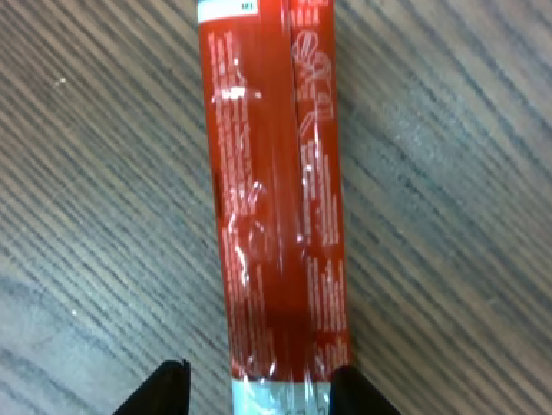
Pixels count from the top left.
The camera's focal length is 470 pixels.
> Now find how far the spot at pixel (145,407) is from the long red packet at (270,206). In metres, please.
0.047 meters
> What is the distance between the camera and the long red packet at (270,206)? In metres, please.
0.100 meters
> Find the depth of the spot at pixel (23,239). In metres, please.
0.120 meters
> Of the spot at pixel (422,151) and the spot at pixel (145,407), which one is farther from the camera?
the spot at pixel (422,151)
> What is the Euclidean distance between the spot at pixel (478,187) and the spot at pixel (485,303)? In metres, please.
0.029 meters
